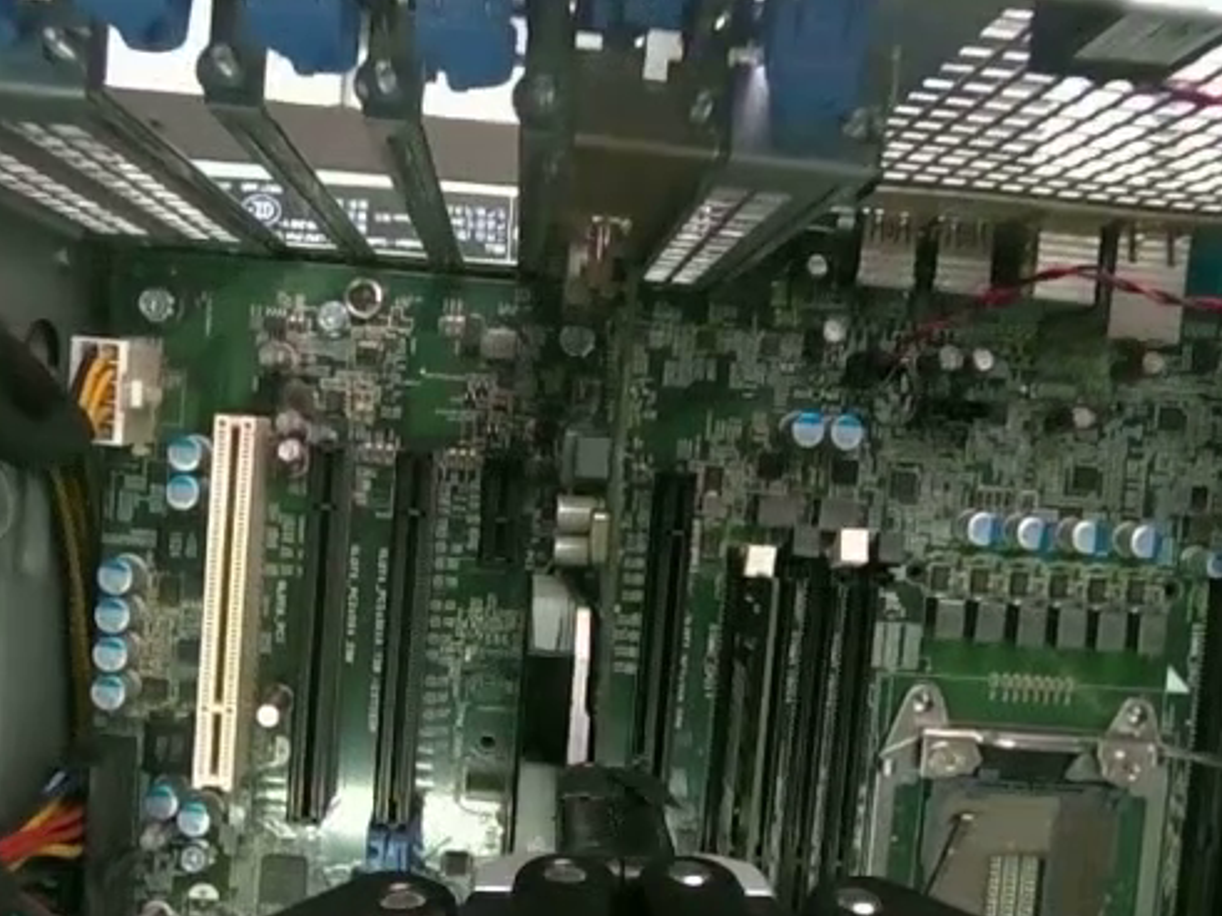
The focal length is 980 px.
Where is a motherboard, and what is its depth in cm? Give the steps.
Location: (859, 546)
Edge pixels: (100, 589), (1210, 600)
Size in pixels = sqrt((1210 - 100)^2 + (600 - 589)^2) = 1110 px
Actual size ≈ 27.2 cm
Depth = focal length * actual size / size in pixels = 980 * 27.2 / 1110 = 24.0 cm
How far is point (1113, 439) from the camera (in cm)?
24.3
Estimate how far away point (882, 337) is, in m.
0.238
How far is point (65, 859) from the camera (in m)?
0.210
